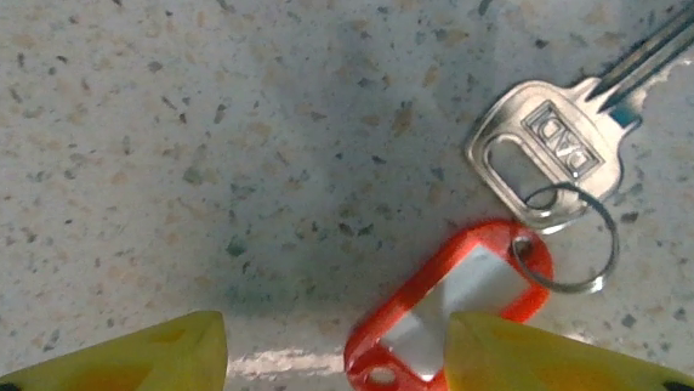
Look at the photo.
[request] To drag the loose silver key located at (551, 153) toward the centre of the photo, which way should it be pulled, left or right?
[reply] Left
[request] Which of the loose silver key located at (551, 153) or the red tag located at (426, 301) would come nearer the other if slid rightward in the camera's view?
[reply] The red tag
